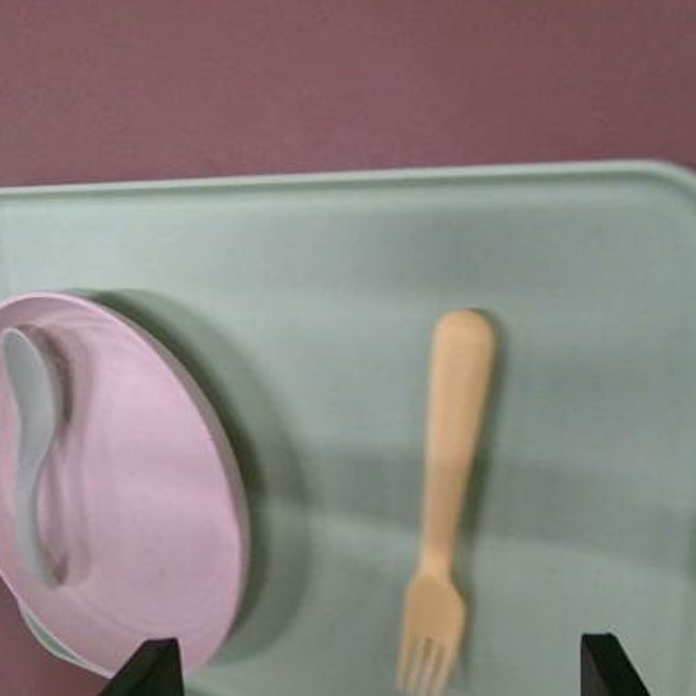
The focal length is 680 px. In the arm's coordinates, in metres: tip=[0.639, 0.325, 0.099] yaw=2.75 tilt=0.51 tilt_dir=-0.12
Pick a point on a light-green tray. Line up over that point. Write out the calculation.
Light-green tray: at (598, 329)
Where the gripper would land: (521, 504)
Offset right in the picture ~ 0.026 m
Offset up in the picture ~ 0.066 m
Picture right, in the arm's axes = (cos(yaw), sin(yaw)) = (cos(2.75), sin(2.75)) = (-0.924, 0.382)
Picture up, in the arm's axes = (-sin(yaw), cos(yaw)) = (-0.382, -0.924)
Move = offset right * picture right + offset up * picture up = 0.026 * (-0.924, 0.382) + 0.066 * (-0.382, -0.924) = (-0.049, -0.051) m
New position = tip + move = (0.639, 0.325) + (-0.049, -0.051) = (0.590, 0.274) m
Length of the move = sqrt((-0.049)**2 + (-0.051)**2) = 0.071 m
Lined up before the move (within 0.02 m)? 0.071 >= 0.02, so no
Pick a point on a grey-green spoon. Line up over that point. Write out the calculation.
Grey-green spoon: at (35, 453)
Where the gripper would land: (521, 504)
Offset right in the picture ~ -0.247 m
Offset up in the picture ~ -0.008 m (as if seen from straight overhead; perspective puts the point's pixel above the landing spot)
Picture right, in the arm's axes = (cos(yaw), sin(yaw)) = (cos(2.75), sin(2.75)) = (-0.924, 0.382)
Picture up, in the arm's axes = (-sin(yaw), cos(yaw)) = (-0.382, -0.924)
Move = offset right * picture right + offset up * picture up = -0.247 * (-0.924, 0.382) + (-0.008) * (-0.382, -0.924) = (0.231, -0.087) m
New position = tip + move = (0.639, 0.325) + (0.231, -0.087) = (0.870, 0.238) m
Length of the move = sqrt(0.231**2 + (-0.087)**2) = 0.247 m
Lined up before the move (within 0.02 m)? 0.247 >= 0.02, so no
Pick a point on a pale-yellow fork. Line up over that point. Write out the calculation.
Pale-yellow fork: at (446, 504)
Where the gripper would land: (521, 504)
Offset right in the picture ~ -0.028 m
Offset up in the picture ~ -0.003 m
Picture right, in the arm's axes = (cos(yaw), sin(yaw)) = (cos(2.75), sin(2.75)) = (-0.924, 0.382)
Picture up, in the arm's axes = (-sin(yaw), cos(yaw)) = (-0.382, -0.924)
Move = offset right * picture right + offset up * picture up = -0.028 * (-0.924, 0.382) + (-0.003) * (-0.382, -0.924) = (0.027, -0.008) m
New position = tip + move = (0.639, 0.325) + (0.027, -0.008) = (0.666, 0.317) m
Length of the move = sqrt(0.027**2 + (-0.008)**2) = 0.028 m
Lined up before the move (within 0.02 m)? 0.028 >= 0.02, so no
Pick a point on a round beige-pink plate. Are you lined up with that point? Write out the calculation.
Round beige-pink plate: at (146, 504)
Where the gripper would land: (521, 504)
Offset right in the picture ~ -0.193 m
Offset up in the picture ~ -0.032 m
Picture right, in the arm's axes = (cos(yaw), sin(yaw)) = (cos(2.75), sin(2.75)) = (-0.924, 0.382)
Picture up, in the arm's axes = (-sin(yaw), cos(yaw)) = (-0.382, -0.924)
Move = offset right * picture right + offset up * picture up = -0.193 * (-0.924, 0.382) + (-0.032) * (-0.382, -0.924) = (0.191, -0.044) m
New position = tip + move = (0.639, 0.325) + (0.191, -0.044) = (0.830, 0.281) m
Length of the move = sqrt(0.191**2 + (-0.044)**2) = 0.196 m
Lined up (within 0.02 m)? 0.196 >= 0.02, so no
